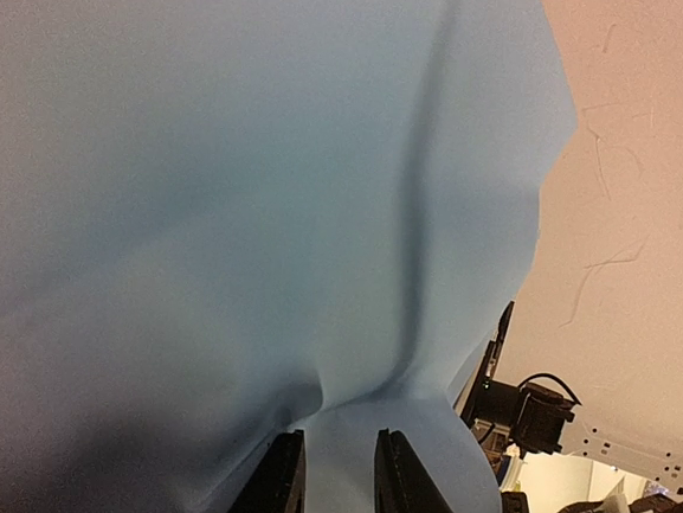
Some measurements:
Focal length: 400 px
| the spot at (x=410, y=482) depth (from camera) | 0.07 meters |
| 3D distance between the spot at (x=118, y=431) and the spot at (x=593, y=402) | 0.85 meters |
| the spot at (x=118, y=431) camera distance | 0.06 meters |
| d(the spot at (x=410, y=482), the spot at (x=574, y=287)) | 0.64 meters |
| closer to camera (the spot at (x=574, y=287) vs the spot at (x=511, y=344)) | The spot at (x=574, y=287) |
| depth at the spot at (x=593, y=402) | 0.66 meters |
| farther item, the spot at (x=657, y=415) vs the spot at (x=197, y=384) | The spot at (x=657, y=415) |
